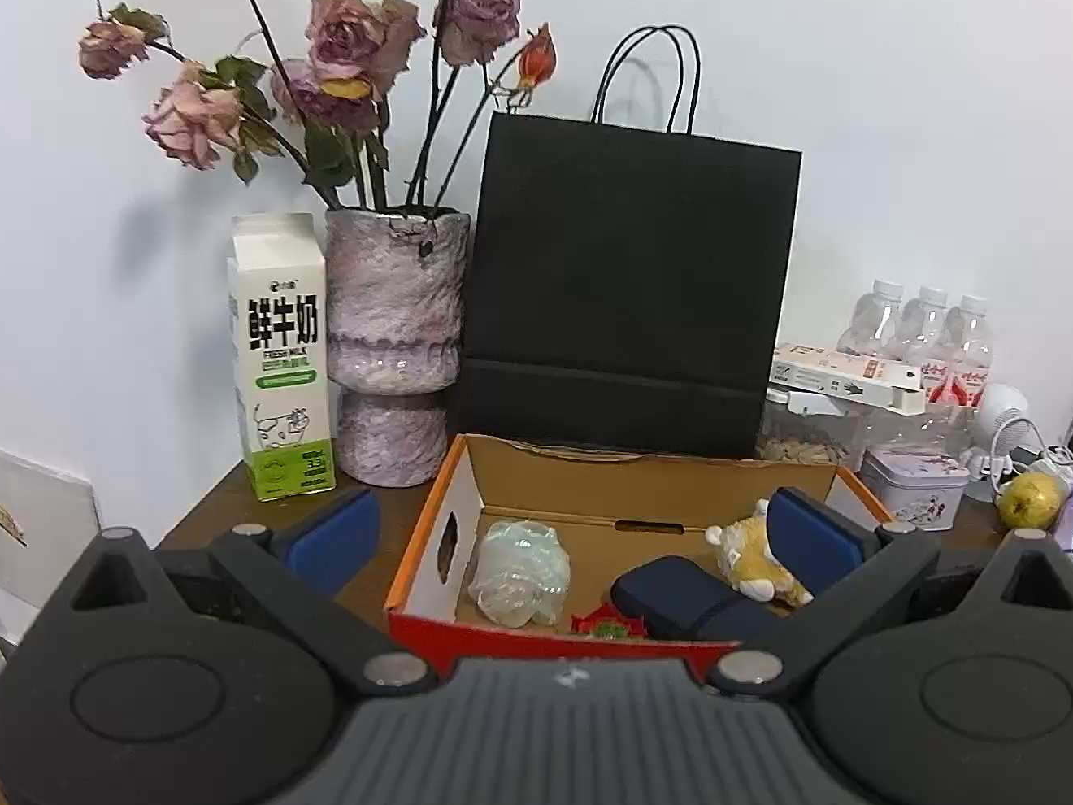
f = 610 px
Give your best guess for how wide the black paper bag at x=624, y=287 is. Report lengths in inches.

9.9

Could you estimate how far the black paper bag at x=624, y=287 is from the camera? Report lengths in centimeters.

47.6

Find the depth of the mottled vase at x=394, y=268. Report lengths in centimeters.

45.2

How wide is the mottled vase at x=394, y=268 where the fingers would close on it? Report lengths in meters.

0.110

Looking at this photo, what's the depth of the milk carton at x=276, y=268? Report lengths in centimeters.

42.1

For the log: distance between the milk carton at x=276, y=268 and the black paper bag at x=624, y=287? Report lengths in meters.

0.272

